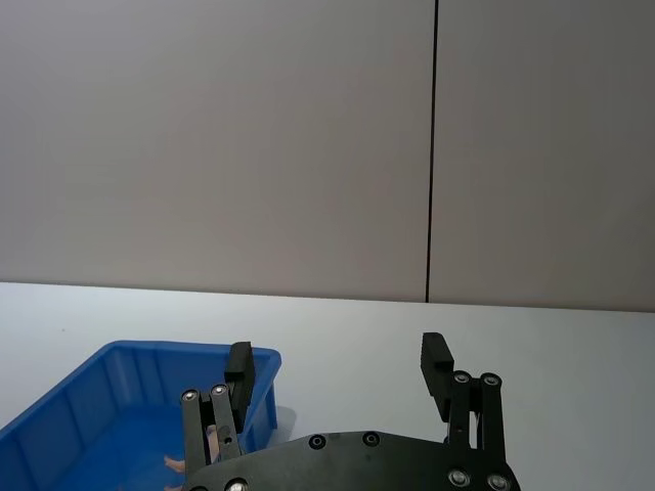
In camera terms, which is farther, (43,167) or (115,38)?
(43,167)

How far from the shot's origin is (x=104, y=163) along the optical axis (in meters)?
0.62

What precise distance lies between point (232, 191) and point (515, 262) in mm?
413

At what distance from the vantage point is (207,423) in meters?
0.14

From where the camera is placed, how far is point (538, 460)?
32.4 centimetres

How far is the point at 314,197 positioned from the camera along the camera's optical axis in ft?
1.90

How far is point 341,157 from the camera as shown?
552mm

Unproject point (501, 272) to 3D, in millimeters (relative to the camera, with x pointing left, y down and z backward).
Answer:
(-243, 37, -555)

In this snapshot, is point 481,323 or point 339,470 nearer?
point 339,470

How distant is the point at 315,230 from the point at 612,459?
41.7cm

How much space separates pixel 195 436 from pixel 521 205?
1.636 feet

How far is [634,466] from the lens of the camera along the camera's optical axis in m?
0.32

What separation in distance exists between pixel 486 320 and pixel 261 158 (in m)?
0.38

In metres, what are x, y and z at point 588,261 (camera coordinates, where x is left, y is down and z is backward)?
(-0.343, 0.020, -0.521)

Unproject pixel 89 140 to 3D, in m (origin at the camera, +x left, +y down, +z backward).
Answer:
(0.362, -0.162, -0.613)

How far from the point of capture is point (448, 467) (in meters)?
0.11

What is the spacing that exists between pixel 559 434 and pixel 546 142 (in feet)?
1.08

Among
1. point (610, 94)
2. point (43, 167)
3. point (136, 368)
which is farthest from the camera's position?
point (43, 167)

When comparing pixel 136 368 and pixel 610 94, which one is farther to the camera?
pixel 610 94

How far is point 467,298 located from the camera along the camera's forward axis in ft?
1.90

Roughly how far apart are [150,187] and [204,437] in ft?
1.84

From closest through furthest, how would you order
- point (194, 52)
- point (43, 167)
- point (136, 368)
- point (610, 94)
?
point (136, 368) < point (610, 94) < point (194, 52) < point (43, 167)

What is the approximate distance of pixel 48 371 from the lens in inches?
18.68
